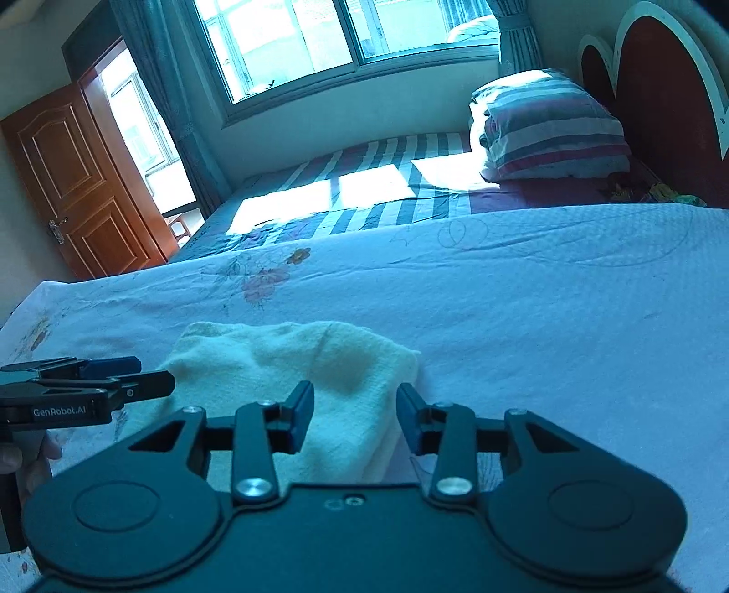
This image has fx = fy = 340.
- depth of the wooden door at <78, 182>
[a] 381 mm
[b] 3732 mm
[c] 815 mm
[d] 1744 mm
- d
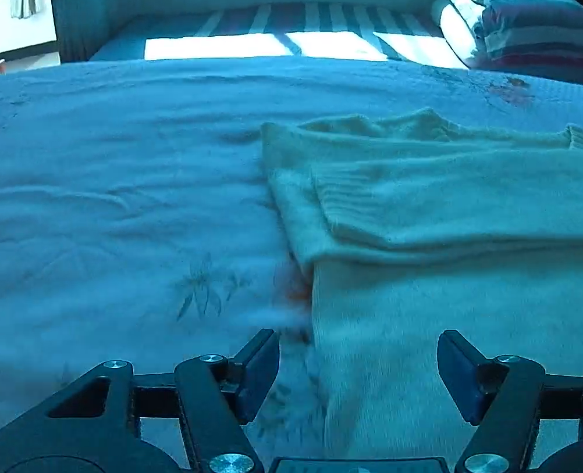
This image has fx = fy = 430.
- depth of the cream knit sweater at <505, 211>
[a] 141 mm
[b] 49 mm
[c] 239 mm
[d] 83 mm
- c
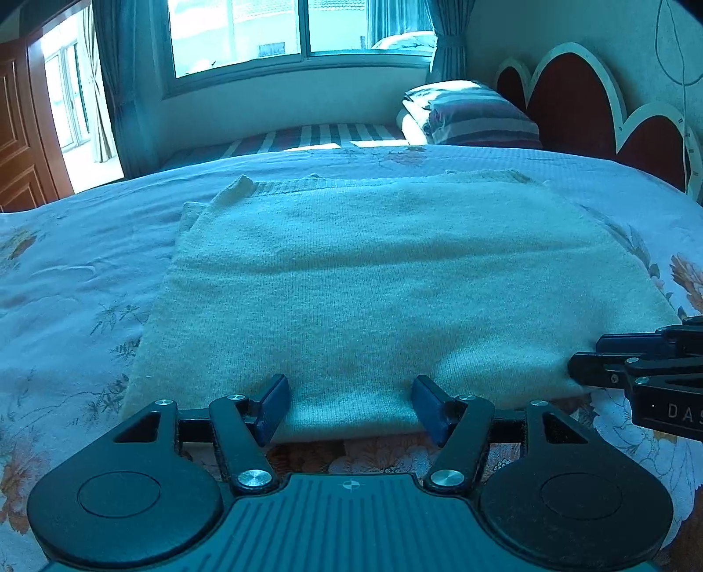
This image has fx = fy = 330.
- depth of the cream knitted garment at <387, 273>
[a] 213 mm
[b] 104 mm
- a
